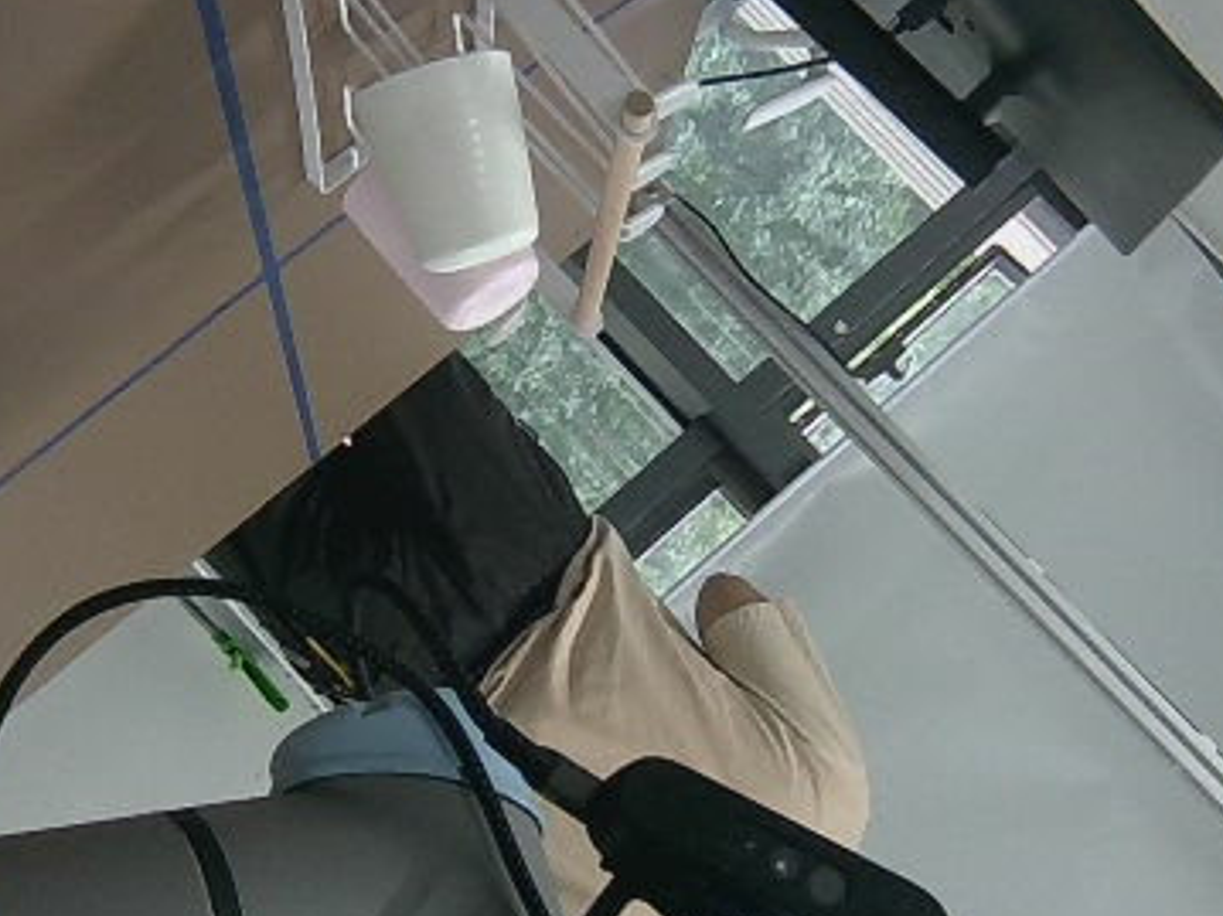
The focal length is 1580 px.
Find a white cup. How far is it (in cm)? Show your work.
Position in the image: (441, 127)
Edges: (426, 67), (482, 264)
Apparent size = sqrt((482 - 426)**2 + (264 - 67)**2) = 205 px
Physical size ~ 8.7 cm
Distance = focal length * physical size / apparent size = 1580 * 8.7 / 205 = 67.1 cm
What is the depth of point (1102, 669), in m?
1.359
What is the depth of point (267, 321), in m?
1.034
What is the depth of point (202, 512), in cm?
123.7
